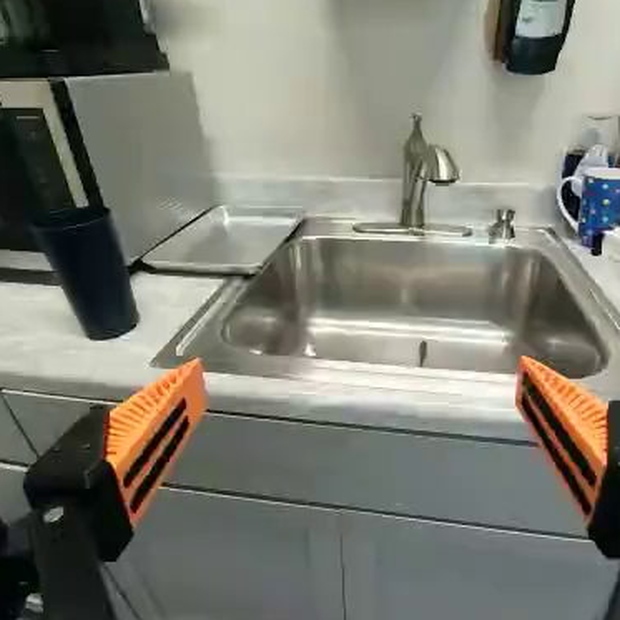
So which is further, the sink seen at (419, 303) or the spotted mug seen at (607, 200)?
the sink
Which sits further from the lens, the faucet seen at (416, 183) or the microwave seen at (137, 157)?
the faucet
What would a ruler say the dark blue cup seen at (88, 276) is, lengthwise? (Unit: inches)
7.1 inches
Which is at less depth: the tray seen at (226, 238) or the dark blue cup seen at (88, 276)?
the dark blue cup
